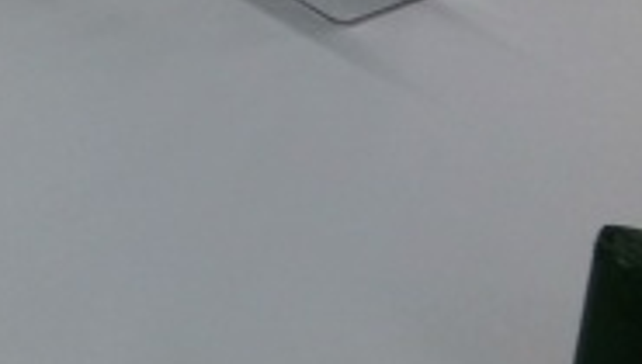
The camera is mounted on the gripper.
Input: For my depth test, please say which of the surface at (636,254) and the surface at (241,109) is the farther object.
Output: the surface at (241,109)
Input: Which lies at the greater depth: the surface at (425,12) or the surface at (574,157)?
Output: the surface at (425,12)
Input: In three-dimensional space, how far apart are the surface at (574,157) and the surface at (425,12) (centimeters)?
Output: around 11.3 centimetres
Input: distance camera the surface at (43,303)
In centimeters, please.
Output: around 21.4 centimetres
